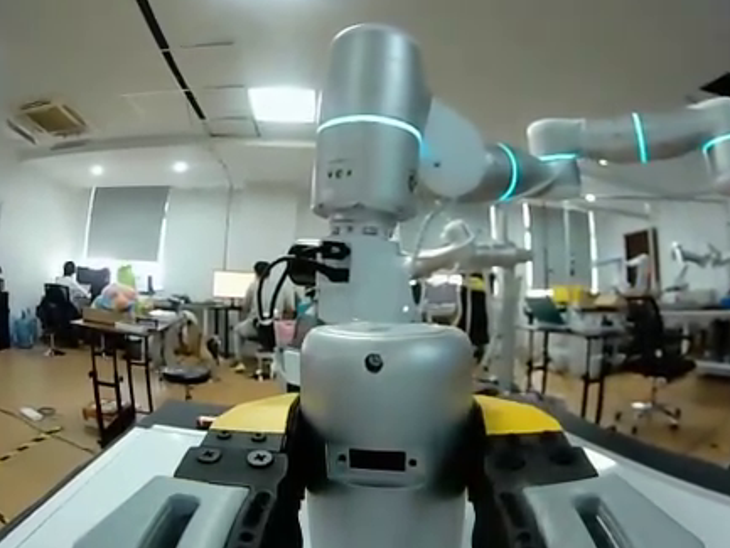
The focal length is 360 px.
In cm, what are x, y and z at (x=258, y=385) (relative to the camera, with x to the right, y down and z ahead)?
(-111.8, 117.1, 350.6)

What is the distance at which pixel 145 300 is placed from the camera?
1915 millimetres

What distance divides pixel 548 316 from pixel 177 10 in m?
3.235

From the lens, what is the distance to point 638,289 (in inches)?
161.10

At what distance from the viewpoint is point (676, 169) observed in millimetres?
3255

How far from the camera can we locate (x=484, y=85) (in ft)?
8.439

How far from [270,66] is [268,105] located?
573 mm

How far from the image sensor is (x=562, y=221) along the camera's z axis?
14.822 ft

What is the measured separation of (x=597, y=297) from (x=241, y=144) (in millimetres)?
4588

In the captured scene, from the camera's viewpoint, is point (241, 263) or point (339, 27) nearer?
point (339, 27)

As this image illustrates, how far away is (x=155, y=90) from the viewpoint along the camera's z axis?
2479 mm

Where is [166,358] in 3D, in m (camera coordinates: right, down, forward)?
(-1.898, 0.826, 2.964)

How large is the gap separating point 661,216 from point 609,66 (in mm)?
3444

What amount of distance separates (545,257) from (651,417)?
306.3 cm

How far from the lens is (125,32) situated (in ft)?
5.390

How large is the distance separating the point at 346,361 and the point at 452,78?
9.868 feet

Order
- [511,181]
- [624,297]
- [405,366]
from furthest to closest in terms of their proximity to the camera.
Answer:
[624,297] → [511,181] → [405,366]

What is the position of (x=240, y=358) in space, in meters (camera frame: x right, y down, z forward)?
(-1.536, 1.047, 4.128)

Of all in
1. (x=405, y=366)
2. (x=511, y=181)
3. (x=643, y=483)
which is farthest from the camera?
(x=511, y=181)

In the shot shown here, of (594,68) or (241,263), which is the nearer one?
(594,68)

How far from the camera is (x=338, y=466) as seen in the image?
3.22 inches

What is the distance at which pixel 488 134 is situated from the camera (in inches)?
135.94

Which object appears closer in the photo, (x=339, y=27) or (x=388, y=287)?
(x=388, y=287)
